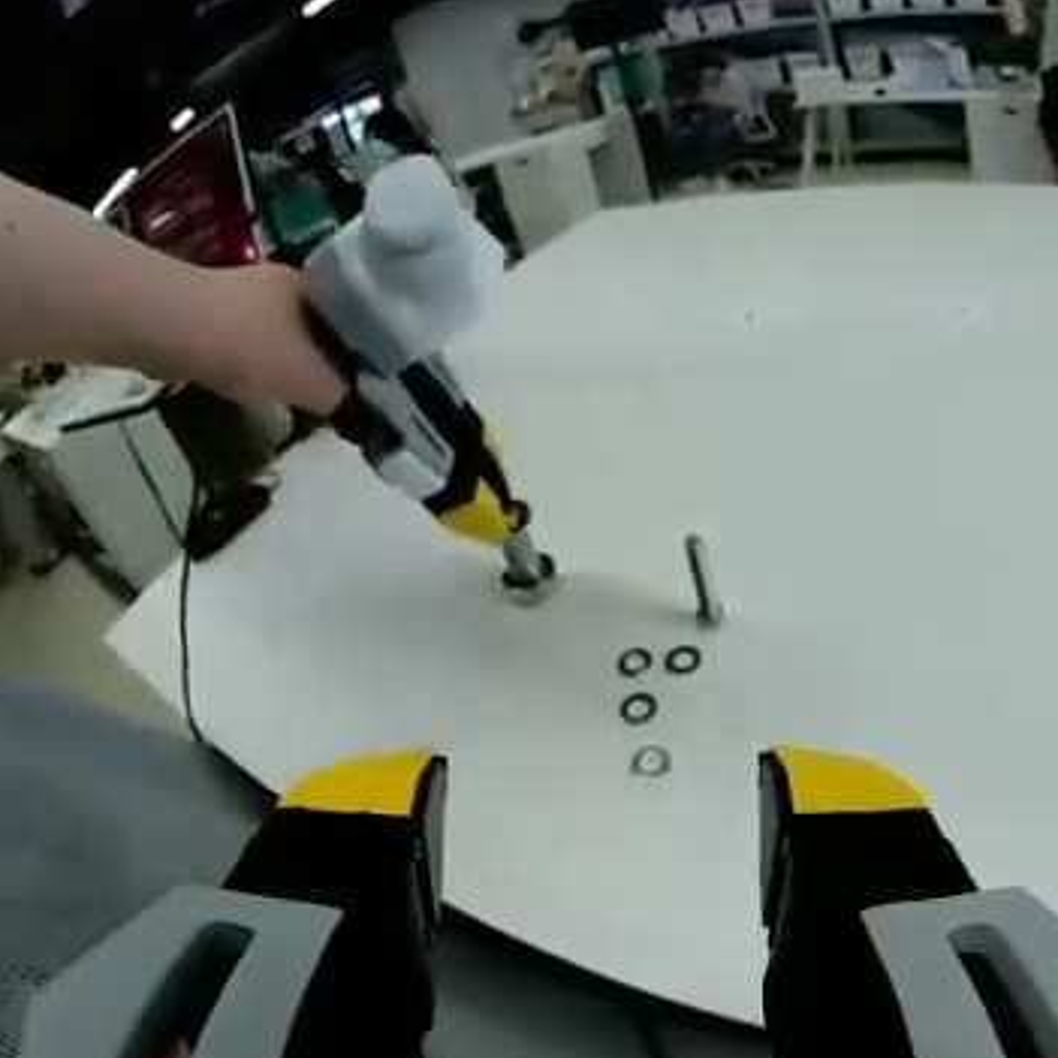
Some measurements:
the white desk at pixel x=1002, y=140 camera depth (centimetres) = 194.4
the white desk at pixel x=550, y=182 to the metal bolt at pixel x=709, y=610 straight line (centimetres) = 337.8
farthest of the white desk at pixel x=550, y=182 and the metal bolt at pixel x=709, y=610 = white desk
